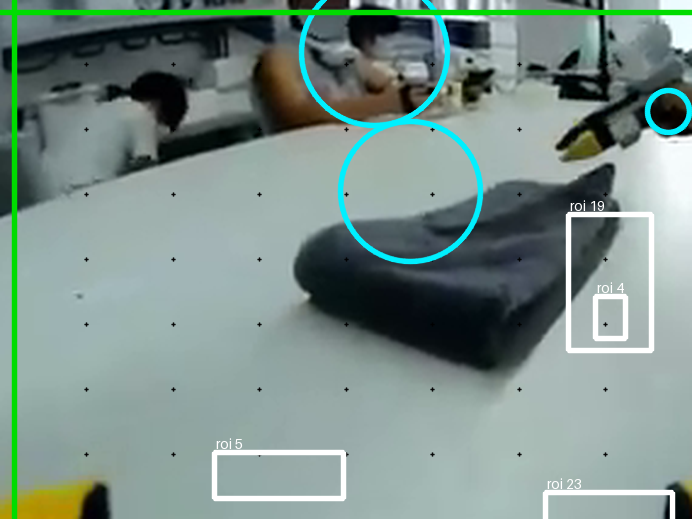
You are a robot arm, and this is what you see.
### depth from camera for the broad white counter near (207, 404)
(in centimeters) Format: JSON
{"answer_cm": 30.7}

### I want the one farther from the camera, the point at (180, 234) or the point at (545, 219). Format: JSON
{"answer": "point at (180, 234)"}

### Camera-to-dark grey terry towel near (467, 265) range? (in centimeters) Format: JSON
{"answer_cm": 36.0}

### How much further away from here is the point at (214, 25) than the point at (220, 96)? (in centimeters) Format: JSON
{"answer_cm": 45.9}

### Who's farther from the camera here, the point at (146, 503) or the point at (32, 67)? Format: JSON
{"answer": "point at (32, 67)"}

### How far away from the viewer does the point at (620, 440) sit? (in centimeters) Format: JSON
{"answer_cm": 23.2}

